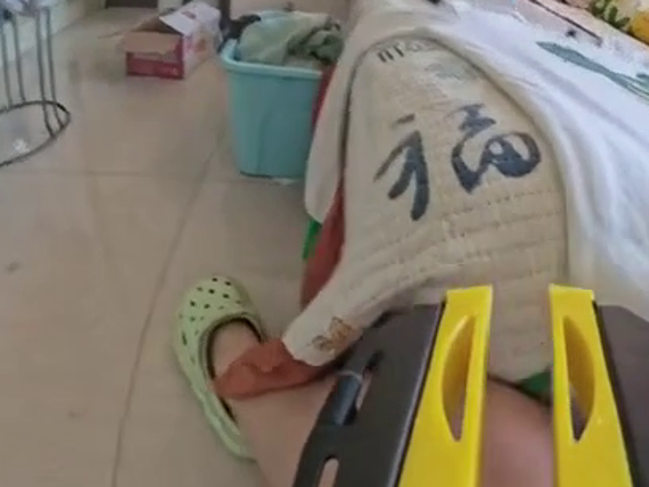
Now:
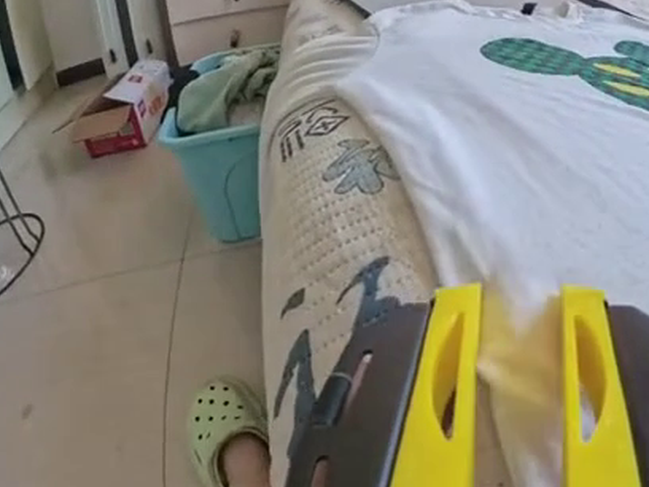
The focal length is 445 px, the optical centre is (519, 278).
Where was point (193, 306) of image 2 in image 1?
[203, 219]
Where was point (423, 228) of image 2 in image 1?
[516, 102]
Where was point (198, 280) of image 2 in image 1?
[212, 200]
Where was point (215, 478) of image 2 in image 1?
[200, 356]
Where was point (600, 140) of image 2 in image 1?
[627, 111]
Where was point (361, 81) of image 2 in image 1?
[453, 34]
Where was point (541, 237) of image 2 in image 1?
[592, 129]
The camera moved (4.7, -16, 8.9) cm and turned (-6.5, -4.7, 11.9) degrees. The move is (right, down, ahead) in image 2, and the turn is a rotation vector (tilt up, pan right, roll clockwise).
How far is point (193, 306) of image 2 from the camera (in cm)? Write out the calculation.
Match in image 1: (203, 219)
Lens distortion: too large to triangulate
Depth: about 87.2 cm
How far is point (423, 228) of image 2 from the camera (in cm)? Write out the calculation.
Match in image 1: (516, 102)
Lens distortion: too large to triangulate
Depth: about 25.7 cm
